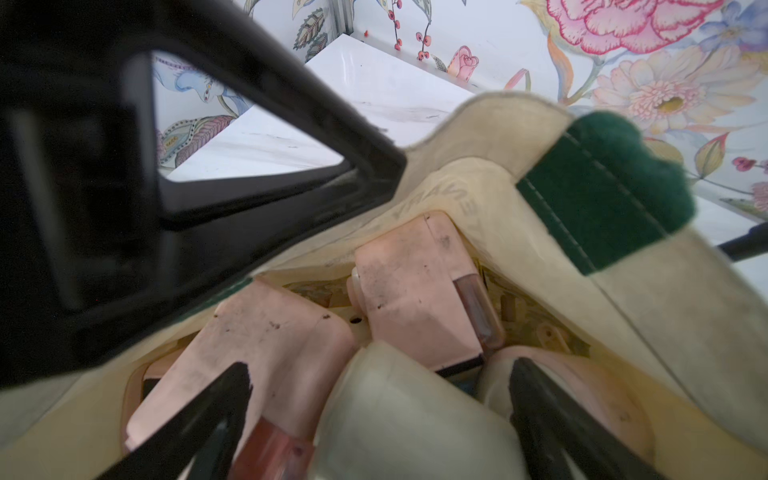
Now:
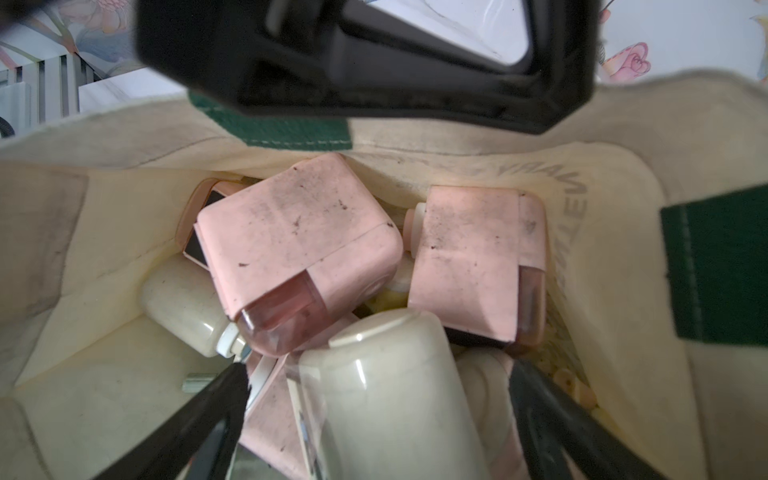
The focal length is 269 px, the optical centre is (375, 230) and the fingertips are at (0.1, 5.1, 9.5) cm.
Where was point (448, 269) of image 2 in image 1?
[400, 319]
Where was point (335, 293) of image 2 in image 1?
[301, 419]
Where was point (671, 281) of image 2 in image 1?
[554, 236]
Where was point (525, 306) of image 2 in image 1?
[475, 314]
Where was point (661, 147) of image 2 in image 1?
[485, 145]
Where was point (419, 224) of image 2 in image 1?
[359, 290]
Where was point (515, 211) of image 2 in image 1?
[428, 234]
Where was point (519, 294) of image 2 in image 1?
[465, 306]
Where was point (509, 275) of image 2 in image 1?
[450, 294]
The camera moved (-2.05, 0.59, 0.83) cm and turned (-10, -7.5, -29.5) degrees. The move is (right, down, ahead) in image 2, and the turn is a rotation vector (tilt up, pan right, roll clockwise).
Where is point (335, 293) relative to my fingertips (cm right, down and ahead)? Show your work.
Same point in image 1: (301, 419)
Lens distortion: small, but non-square pixels can throw off triangulation
Depth ~ 10.7 cm
Right of the camera ~ -1.6 cm
Down from the camera ~ 2.3 cm
Offset = (right, down, depth) - fingertips = (-1.6, 2.3, 10.7) - (0.1, 5.1, 9.5) = (-1.7, -2.8, 1.2) cm
Between the fingers? no
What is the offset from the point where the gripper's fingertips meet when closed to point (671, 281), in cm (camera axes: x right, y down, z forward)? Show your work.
Same point in image 1: (554, 236)
Lens distortion: small
With the camera's turn undone = (554, 236) rotated by (10, 7.5, 29.5) degrees = (587, 293)
Disparity in x = 587 - 671 = -84 px
Pixels from centre = 587 - 375 = 212 px
Depth = (focal length * move right - pixels from centre * move ahead) / disparity = (269 * (-2.05) - 212 * 0.83) / (-84) = (-551.45 - 175.96) / (-84) = -727.41 / (-84) = 8.7 cm
Right of the camera = (x - centre x) * depth / focal length = (671 - 375) * 8.7 / 269 = 9.6 cm
Down from the camera = (y - centre y) * depth / focal length = (281 - 230) * 8.7 / 269 = 1.6 cm
Offset = (right, down, depth) - fingertips = (9.6, 1.6, 8.7) - (0.1, 5.1, 9.5) = (9.5, -3.5, -0.8) cm
Between the fingers? no
